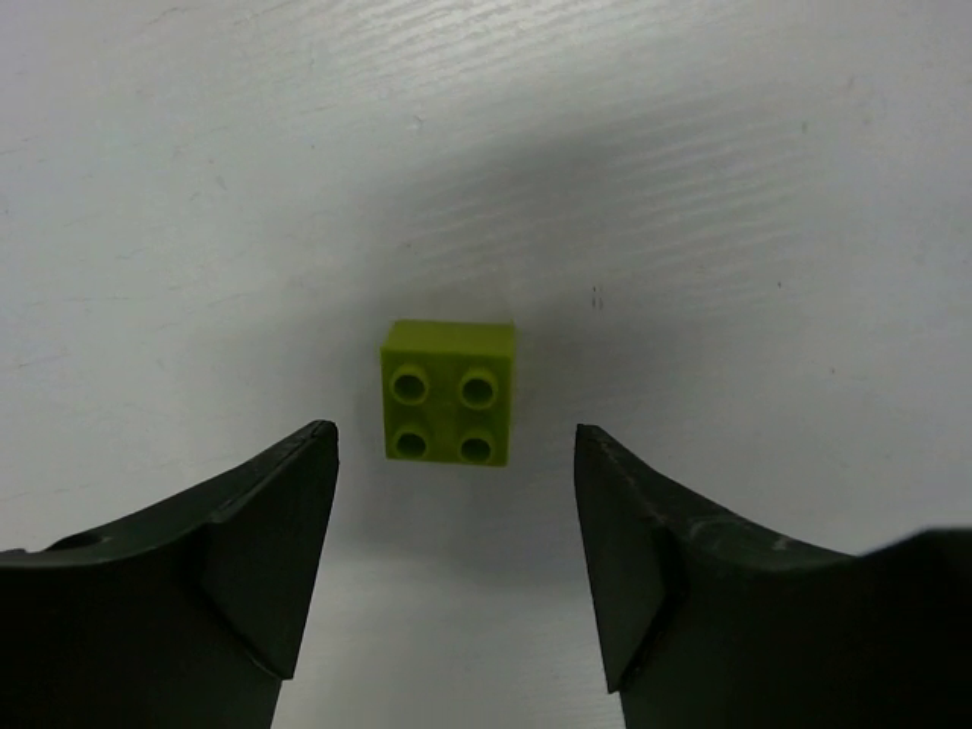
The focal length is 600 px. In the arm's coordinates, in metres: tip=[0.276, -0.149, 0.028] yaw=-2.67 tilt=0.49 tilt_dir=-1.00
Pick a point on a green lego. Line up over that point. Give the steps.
Green lego: at (447, 371)
Going straight down, the gripper lands at: (453, 437)
Gap right in the picture ≈ -0.001 m
Gap up in the picture ≈ 0.018 m
Picture right, in the arm's axes = (cos(yaw), sin(yaw)) = (cos(-2.67), sin(-2.67)) = (-0.891, -0.454)
Picture up, in the arm's axes = (-sin(yaw), cos(yaw)) = (0.454, -0.891)
Move = gap right * picture right + gap up * picture up = -0.001 * (-0.891, -0.454) + 0.018 * (0.454, -0.891) = (0.009, -0.016) m
Goal = tip + move = (0.276, -0.149) + (0.009, -0.016) = (0.285, -0.165) m
Distance to move = sqrt(0.009^2 + (-0.016)^2) = 0.018 m
Lined up to begin with (within 0.02 m)? 0.018 < 0.02, so yes
